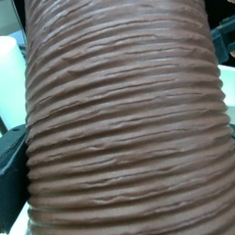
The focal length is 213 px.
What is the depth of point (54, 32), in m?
0.060
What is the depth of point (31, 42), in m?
0.068
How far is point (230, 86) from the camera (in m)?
0.247
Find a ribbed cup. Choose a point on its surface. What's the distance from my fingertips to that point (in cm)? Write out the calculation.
Where the fingertips would meet: pixel (127, 131), depth ≈ 11.4 cm
Ribbed cup: pixel (127, 118), depth ≈ 5.3 cm
Ahead = object depth − fingertip depth = 5.3 − 11.4 = -6.1 cm
Right of the fingertips ≈ -0.5 cm
Down from the fingertips ≈ -0.7 cm
Total distance = √(ahead² + right² + down²) = √((-6.1)² + (-0.5)² + (-0.7)²) = 6.2 cm
